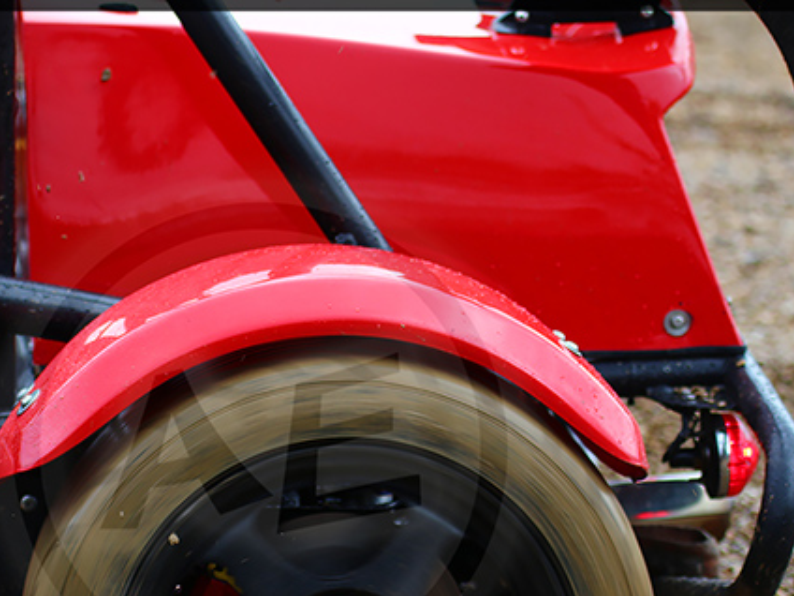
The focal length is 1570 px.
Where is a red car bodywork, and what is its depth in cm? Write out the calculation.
Pixel: (418, 169)
Opposite edges: (30, 203), (688, 203)
Size in the image = 688 − 30 = 658 px
Actual size ≈ 68.7 cm
Distance = focal length × actual size ÷ size in the image = 1570 × 68.7 ÷ 658 = 163.9 cm
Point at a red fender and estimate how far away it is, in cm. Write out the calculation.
Pixel: (304, 312)
Opposite edges: (45, 368), (585, 362)
Size in the image = √((585 − 45)² + (368 − 362)²) = 540 px
Actual size ≈ 47.6 cm
Distance = focal length × actual size ÷ size in the image = 1570 × 47.6 ÷ 540 = 138.4 cm
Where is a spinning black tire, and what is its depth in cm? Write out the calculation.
Pixel: (351, 553)
Opposite edges: (47, 520), (648, 593)
Size in the image = √((648 − 47)² + (593 − 520)²) = 605 px
Actual size ≈ 55.0 cm
Distance = focal length × actual size ÷ size in the image = 1570 × 55.0 ÷ 605 = 142.7 cm
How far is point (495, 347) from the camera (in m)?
1.381
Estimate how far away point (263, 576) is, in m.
1.430
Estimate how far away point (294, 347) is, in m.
1.392
